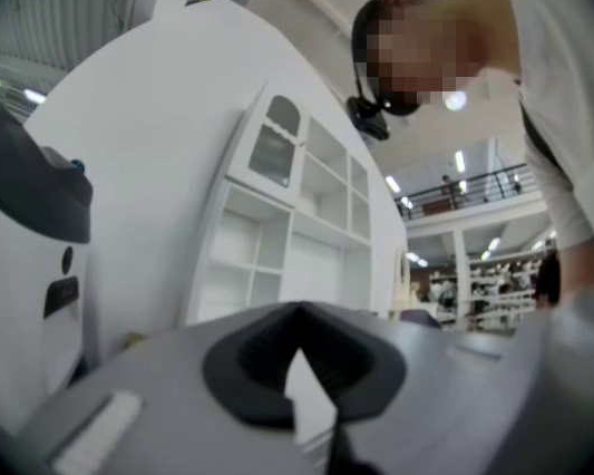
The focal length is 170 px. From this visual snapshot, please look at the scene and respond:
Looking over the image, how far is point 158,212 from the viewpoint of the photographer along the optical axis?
525 mm

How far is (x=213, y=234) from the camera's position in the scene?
445mm

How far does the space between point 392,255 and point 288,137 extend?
1990 millimetres

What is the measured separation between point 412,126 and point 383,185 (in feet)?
16.11

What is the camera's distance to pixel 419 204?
15.738 ft

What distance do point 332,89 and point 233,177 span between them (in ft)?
18.49

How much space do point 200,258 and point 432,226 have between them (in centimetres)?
520.5

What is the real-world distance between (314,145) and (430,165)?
6.38 meters

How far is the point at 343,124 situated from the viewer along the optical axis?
5.370ft

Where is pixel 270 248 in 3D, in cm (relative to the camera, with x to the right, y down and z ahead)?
(-11.1, 4.5, 69.6)

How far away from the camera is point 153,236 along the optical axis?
0.51 metres

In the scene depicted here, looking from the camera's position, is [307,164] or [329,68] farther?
[329,68]

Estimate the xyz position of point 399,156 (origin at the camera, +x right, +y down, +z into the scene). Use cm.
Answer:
(371.0, -282.9, 503.9)

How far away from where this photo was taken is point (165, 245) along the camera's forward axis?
0.54m

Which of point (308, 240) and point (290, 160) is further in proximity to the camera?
point (308, 240)

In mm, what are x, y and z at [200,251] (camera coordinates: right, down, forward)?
(-267, 43, 427)

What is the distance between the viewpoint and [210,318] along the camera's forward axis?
0.61 metres

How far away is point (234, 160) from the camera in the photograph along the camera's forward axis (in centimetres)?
48.6

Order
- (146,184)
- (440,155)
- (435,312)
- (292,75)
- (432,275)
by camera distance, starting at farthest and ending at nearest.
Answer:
(432,275) > (440,155) > (435,312) > (292,75) > (146,184)

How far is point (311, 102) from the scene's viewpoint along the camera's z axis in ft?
4.17

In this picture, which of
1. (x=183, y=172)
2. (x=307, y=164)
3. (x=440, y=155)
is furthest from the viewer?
(x=440, y=155)

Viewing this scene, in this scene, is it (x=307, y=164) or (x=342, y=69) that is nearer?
(x=307, y=164)

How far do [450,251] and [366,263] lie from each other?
22.226ft
